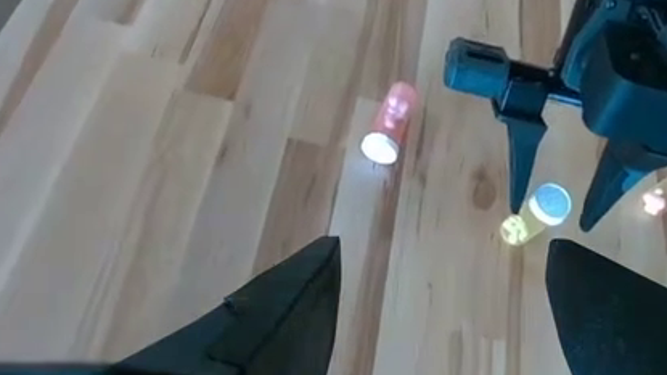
Is pulling the round white ribbed cap at 552,200 to the left in the photo a way to move it away from the pink bottle at 380,144?
A: no
B: yes
A

Would pushing the round white ribbed cap at 552,200 to the right, as seen from the camera, move it toward the pink bottle at 380,144?
A: no
B: yes
A

